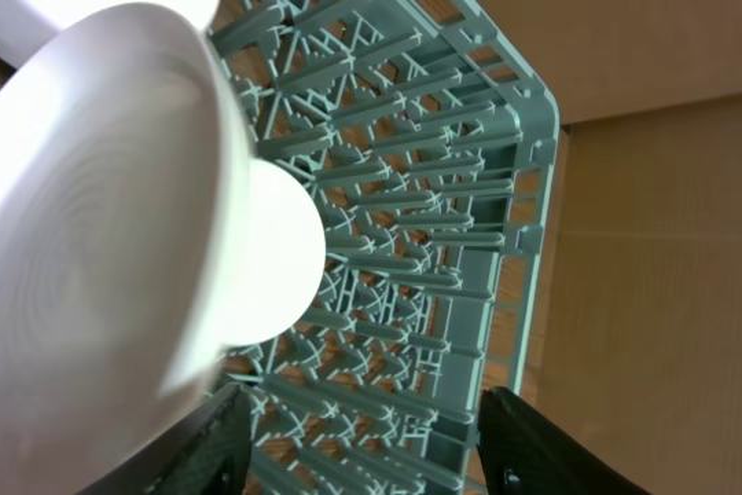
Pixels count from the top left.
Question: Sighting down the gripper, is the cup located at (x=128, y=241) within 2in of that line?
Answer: no

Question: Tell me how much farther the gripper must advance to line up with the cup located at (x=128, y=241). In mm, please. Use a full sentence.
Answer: Looking down the gripper's axis, the fingertips are behind the cup located at (x=128, y=241) by 50mm.

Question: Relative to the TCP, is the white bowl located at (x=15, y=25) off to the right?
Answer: no

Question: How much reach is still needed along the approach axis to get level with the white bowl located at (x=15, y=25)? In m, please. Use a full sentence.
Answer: The along-axis distance from the fingertips to the white bowl located at (x=15, y=25) works out to 0.121m.

